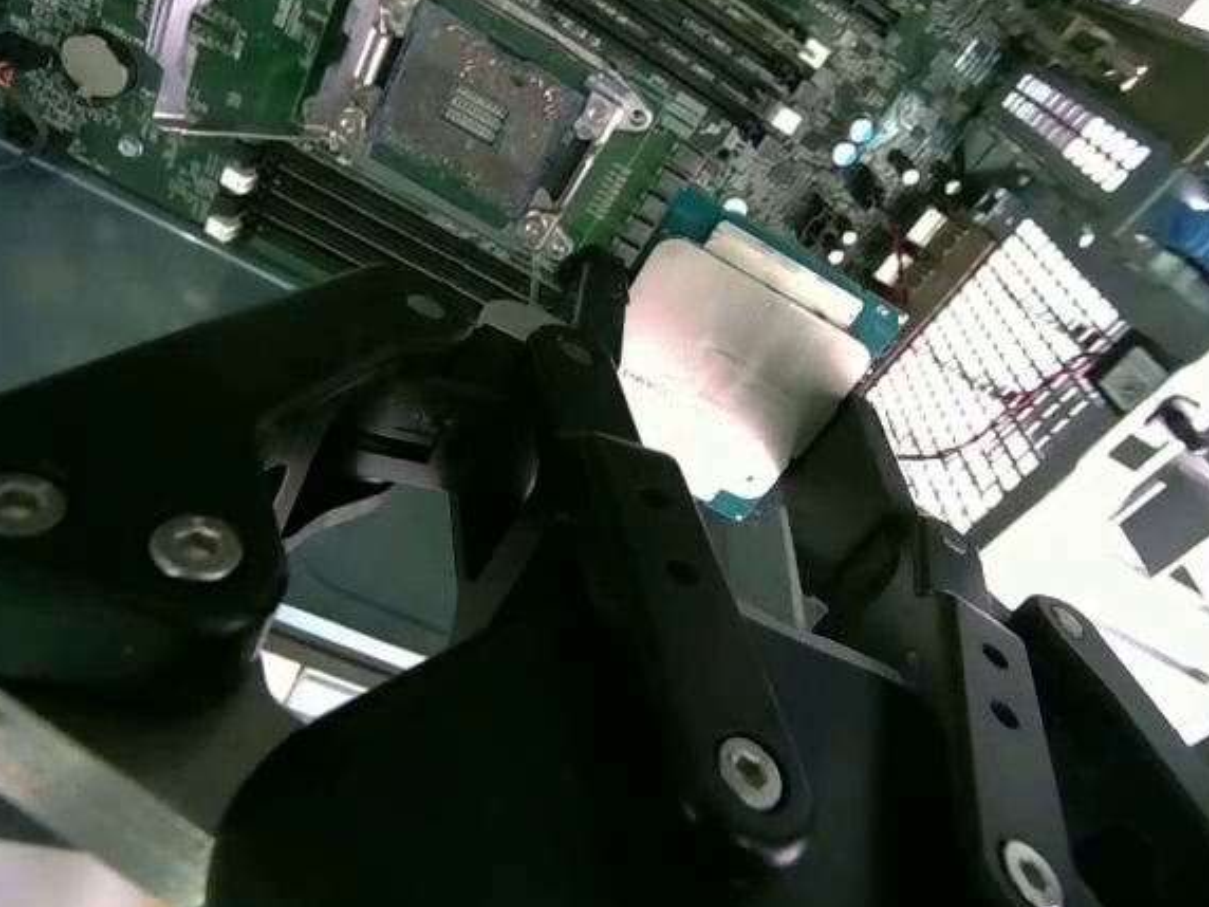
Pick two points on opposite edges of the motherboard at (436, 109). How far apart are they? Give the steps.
Actual size ≈ 32.1 cm
Edge pixels: (36, 109), (973, 109)
Apparent size = 973 - 36 = 937 px
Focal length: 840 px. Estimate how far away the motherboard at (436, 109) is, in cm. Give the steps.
Depth = focal length * actual size / apparent size = 840 * 32.1 / 937 = 28.8 cm
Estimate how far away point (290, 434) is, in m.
0.086
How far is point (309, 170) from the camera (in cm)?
29.3
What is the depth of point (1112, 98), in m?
0.215
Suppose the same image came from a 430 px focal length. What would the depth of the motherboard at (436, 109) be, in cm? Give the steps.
Depth = focal length * actual size / apparent size = 430 * 32.1 / 937 = 14.7 cm
